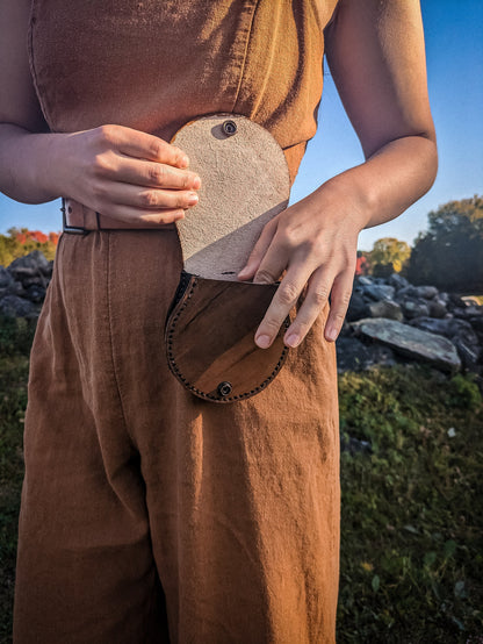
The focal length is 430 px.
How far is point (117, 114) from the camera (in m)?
0.399
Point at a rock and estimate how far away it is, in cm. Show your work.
Position in the image: (411, 342)
Endpoints: (353, 322), (460, 360)
Size in the image = √((460 − 353)² + (360 − 322)²) = 114 px
Actual size ≈ 64.9 cm
Distance = focal length × actual size ÷ size in the image = 430 × 64.9 ÷ 114 = 244.8 cm
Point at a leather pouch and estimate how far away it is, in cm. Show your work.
Position in the image: (218, 258)
Endpoints: (216, 400), (235, 116)
Size in the image = √((235 − 216)² + (400 − 116)²) = 285 px
Actual size ≈ 25.9 cm
Distance = focal length × actual size ÷ size in the image = 430 × 25.9 ÷ 285 = 39.1 cm
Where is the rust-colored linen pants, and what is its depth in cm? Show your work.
Position in the image: (167, 474)
Endpoints: (66, 234), (240, 642)
Size in the image = √((240 − 66)² + (642 − 234)²) = 444 px
Actual size ≈ 44.3 cm
Distance = focal length × actual size ÷ size in the image = 430 × 44.3 ÷ 444 = 42.9 cm
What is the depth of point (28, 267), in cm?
320.2
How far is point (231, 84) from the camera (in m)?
0.381
